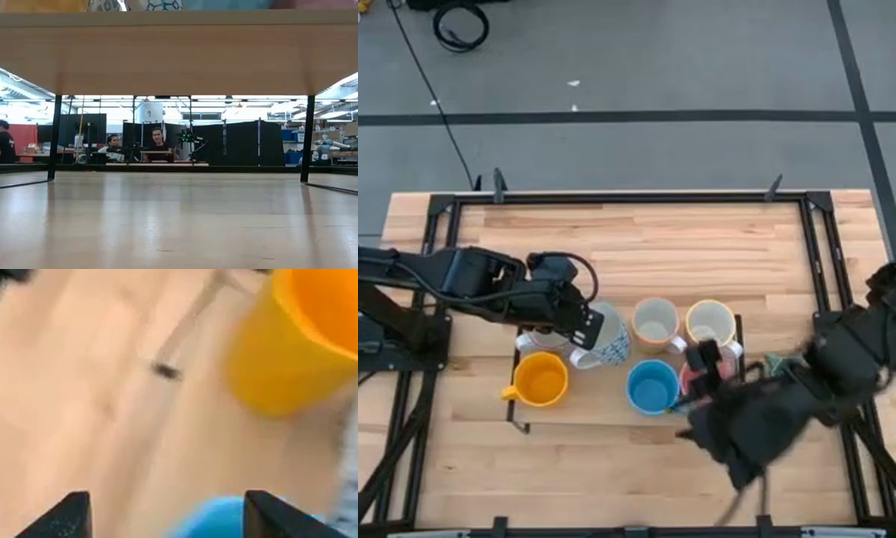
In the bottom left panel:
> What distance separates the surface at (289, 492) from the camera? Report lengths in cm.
35.2 cm.
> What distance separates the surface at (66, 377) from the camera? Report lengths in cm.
49.4 cm.
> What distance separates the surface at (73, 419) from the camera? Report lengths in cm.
47.7 cm.
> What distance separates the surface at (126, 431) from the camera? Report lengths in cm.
49.2 cm.
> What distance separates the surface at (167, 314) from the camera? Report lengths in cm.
56.9 cm.
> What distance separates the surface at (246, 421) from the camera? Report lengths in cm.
36.7 cm.
